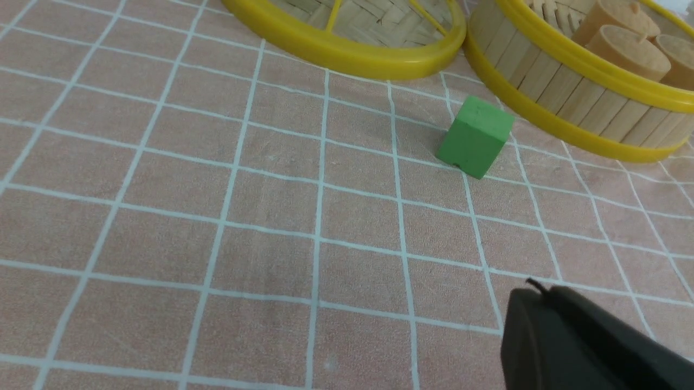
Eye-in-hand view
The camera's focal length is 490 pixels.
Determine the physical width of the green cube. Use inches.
1.3 in
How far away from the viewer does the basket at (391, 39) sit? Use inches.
14.6 in
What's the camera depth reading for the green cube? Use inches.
12.1 in
